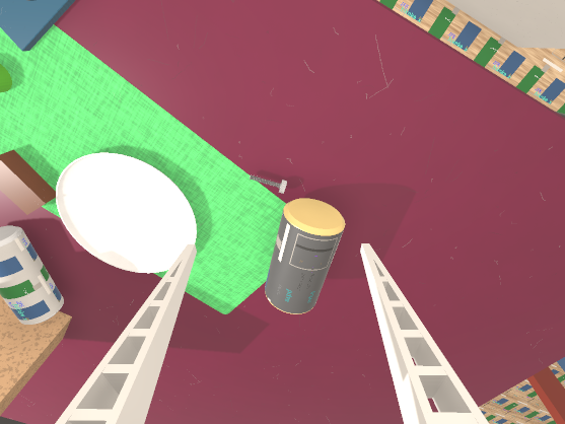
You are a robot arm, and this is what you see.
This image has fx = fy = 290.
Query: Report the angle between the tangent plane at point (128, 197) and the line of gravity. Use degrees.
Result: 90
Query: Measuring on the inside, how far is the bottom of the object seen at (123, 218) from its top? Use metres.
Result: 0.010
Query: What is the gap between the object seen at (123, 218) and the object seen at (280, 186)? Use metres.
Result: 0.076
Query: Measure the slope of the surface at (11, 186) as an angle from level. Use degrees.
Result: 0
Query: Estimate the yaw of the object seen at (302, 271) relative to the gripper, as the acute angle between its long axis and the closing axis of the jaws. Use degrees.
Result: 77
